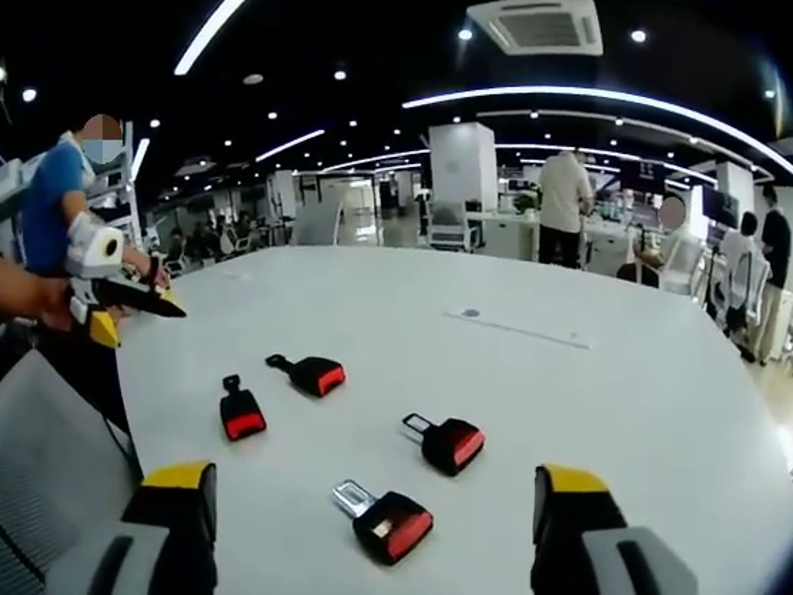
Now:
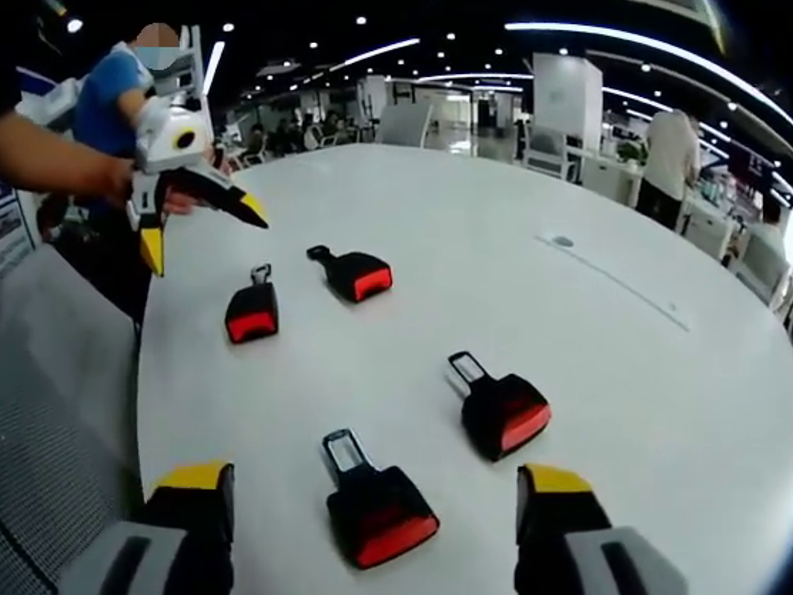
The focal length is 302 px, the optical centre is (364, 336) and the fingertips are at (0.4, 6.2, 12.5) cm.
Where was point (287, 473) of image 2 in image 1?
[312, 519]
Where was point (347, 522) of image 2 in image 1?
[370, 535]
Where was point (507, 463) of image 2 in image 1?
[462, 475]
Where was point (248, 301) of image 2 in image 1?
[235, 406]
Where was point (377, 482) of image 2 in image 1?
[382, 502]
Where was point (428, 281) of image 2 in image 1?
[371, 370]
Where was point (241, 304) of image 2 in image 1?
[230, 409]
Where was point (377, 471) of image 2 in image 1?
[378, 498]
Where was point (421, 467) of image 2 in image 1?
[406, 489]
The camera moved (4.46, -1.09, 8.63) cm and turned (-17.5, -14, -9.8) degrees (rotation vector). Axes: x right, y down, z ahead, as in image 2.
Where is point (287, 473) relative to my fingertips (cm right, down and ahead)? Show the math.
Match in image 1: (312, 519)
Lens distortion: too large to triangulate
Depth by eye ≈ 17.7 cm
Right of the camera ≈ -5.0 cm
Down from the camera ≈ 8.8 cm
Offset = (right, down, depth) - fingertips = (-5.0, 8.8, 17.7) - (0.4, 6.2, 12.5) = (-5.4, 2.6, 5.2) cm
If I closed now, would that point be between the fingertips? no
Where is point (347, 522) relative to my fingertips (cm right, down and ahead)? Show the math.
Match in image 1: (370, 535)
Lens distortion: too large to triangulate
Depth by eye ≈ 13.1 cm
Right of the camera ≈ -0.9 cm
Down from the camera ≈ 9.4 cm
Offset = (right, down, depth) - fingertips = (-0.9, 9.4, 13.1) - (0.4, 6.2, 12.5) = (-1.3, 3.2, 0.6) cm
If I closed now, would that point be between the fingertips? no
